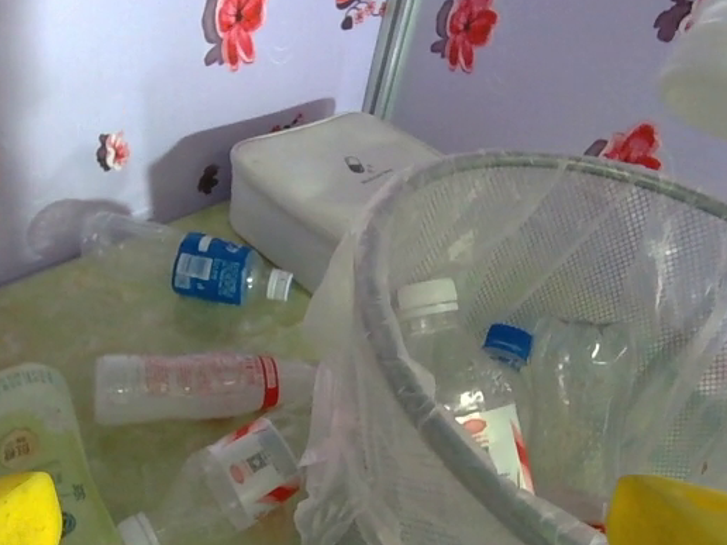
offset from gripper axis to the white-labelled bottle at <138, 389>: left: 0.148 m; down: 0.195 m
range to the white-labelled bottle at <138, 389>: 0.419 m
